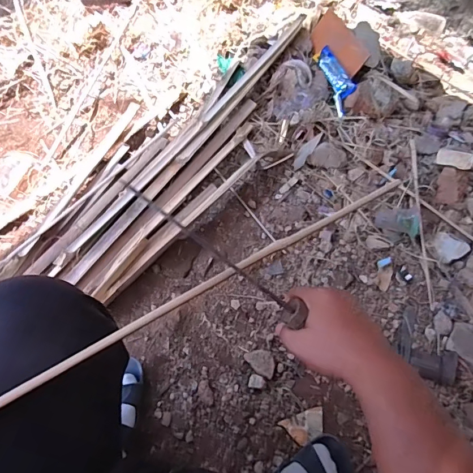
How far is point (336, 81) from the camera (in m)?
1.000
